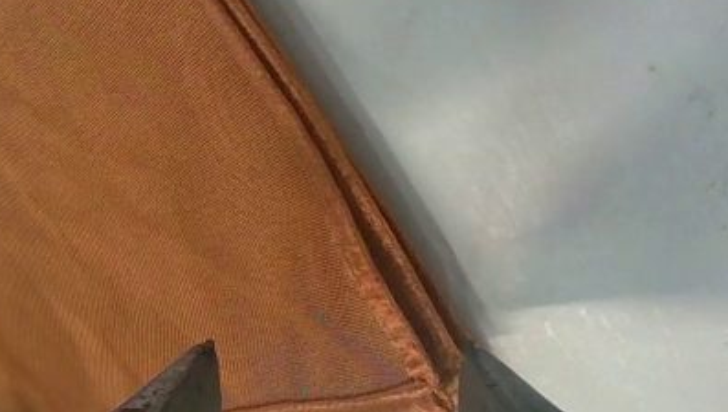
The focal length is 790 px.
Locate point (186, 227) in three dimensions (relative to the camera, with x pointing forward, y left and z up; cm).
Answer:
(19.4, 4.4, -0.6)

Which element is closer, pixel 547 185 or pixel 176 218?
pixel 547 185

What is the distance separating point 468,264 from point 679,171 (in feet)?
0.151

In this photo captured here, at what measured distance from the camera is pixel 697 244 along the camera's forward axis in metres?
0.129

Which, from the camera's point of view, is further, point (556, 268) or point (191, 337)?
point (191, 337)

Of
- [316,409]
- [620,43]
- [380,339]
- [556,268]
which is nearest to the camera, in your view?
[620,43]

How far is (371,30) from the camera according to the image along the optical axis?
0.457ft

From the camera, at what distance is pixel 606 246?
0.451 feet

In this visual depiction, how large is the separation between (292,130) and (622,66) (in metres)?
0.064

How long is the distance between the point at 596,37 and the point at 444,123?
32 mm

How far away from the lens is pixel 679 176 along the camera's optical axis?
124 millimetres

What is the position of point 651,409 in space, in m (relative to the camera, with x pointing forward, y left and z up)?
(0.151, -0.056, -0.040)

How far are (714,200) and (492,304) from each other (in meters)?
0.049

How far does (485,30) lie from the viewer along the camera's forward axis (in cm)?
12.8

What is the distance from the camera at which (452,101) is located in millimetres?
138

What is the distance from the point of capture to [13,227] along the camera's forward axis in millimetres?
238

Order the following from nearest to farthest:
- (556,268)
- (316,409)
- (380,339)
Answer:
(556,268) < (380,339) < (316,409)

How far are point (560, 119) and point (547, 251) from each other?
0.088 ft

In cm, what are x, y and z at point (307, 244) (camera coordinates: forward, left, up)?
(17.3, 1.3, -0.9)

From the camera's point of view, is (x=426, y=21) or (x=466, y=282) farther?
(x=466, y=282)

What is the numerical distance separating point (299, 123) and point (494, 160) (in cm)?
3.9

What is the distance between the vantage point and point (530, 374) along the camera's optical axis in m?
0.163

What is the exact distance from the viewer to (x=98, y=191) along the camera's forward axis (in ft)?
0.674
